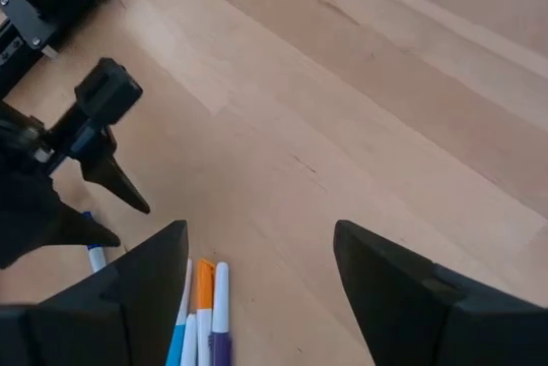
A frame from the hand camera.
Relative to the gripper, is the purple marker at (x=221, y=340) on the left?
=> Yes
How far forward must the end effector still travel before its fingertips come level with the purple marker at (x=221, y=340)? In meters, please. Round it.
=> 0.09 m
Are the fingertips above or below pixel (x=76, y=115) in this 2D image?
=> Below
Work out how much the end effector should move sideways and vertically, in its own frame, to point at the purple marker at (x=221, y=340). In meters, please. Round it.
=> 0.02 m to the left, 0.14 m down
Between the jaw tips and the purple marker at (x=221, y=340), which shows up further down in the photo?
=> The purple marker at (x=221, y=340)
